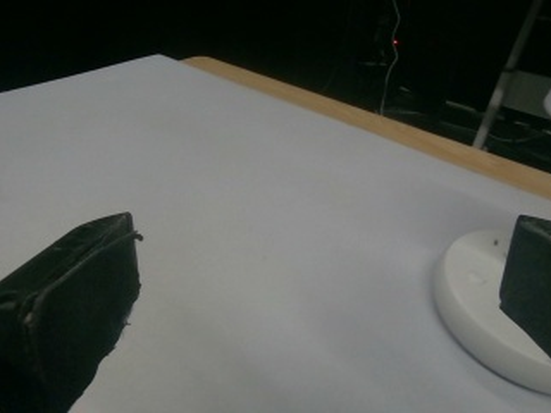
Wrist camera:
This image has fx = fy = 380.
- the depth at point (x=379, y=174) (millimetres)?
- The camera is 387 millimetres from point (x=379, y=174).
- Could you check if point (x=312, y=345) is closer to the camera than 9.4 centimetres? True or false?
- false
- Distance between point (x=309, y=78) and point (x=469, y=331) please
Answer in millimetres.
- Best guess: 1671 millimetres.
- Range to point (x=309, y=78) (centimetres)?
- It's 174.9 centimetres away.
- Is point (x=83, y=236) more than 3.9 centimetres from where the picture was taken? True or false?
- true
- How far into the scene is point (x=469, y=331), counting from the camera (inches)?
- Close to 8.7 inches.
